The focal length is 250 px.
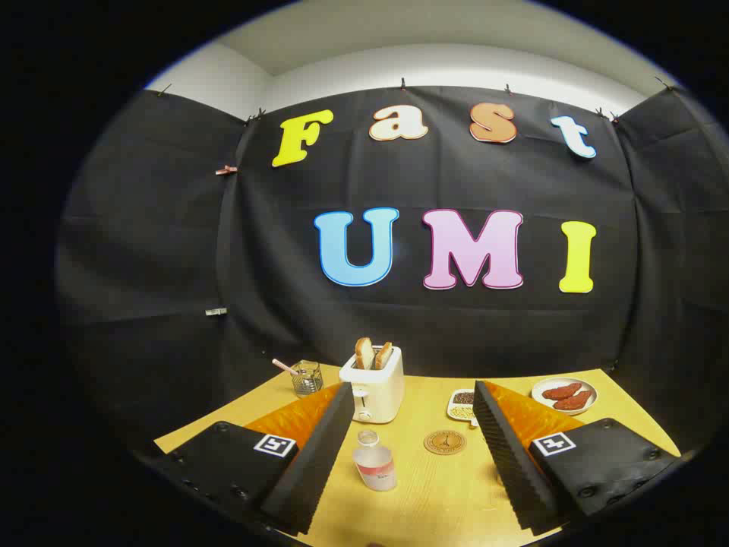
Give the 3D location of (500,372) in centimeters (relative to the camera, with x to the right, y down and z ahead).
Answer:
(48.9, 43.0, 75.9)

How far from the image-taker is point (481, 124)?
2.576ft

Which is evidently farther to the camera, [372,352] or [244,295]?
[244,295]

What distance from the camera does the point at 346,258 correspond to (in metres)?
0.903

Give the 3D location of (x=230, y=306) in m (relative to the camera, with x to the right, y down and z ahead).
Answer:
(-0.640, 0.164, 1.041)

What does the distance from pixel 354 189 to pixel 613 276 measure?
1.143 metres

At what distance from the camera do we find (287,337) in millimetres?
966

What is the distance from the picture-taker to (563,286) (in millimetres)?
701

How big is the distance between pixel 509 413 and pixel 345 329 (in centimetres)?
84.6

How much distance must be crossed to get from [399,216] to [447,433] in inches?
30.76

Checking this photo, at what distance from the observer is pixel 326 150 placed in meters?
0.943

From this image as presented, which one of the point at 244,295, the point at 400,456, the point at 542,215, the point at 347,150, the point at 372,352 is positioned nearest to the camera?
the point at 400,456

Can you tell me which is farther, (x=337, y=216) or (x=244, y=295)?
(x=244, y=295)

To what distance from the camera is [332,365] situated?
3.017 feet

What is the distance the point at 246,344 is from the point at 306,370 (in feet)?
1.657

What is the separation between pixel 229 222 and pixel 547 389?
1.460 metres

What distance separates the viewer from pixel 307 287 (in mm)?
938

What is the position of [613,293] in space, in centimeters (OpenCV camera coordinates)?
(100.4, 8.4, 63.3)

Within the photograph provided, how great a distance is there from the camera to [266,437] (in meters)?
0.072

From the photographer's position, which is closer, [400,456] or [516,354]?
[400,456]

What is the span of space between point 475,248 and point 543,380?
0.576 metres

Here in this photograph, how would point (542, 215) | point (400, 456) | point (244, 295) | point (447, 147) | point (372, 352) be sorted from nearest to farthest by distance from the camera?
point (400, 456), point (372, 352), point (542, 215), point (447, 147), point (244, 295)

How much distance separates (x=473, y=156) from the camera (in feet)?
2.606
